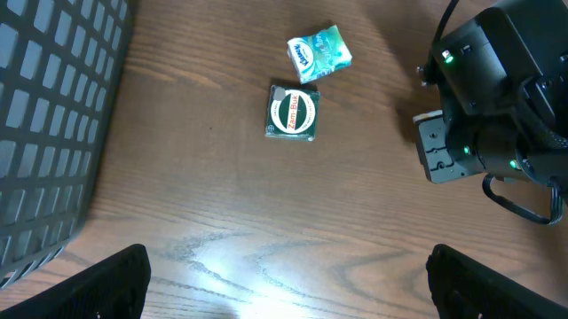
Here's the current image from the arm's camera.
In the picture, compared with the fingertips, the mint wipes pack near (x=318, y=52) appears higher.
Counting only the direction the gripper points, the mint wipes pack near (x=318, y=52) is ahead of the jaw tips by 12.2 inches.
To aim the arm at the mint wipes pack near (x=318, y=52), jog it 1.6 inches to the right and 1.4 inches up.
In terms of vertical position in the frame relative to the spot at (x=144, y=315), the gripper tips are further up.
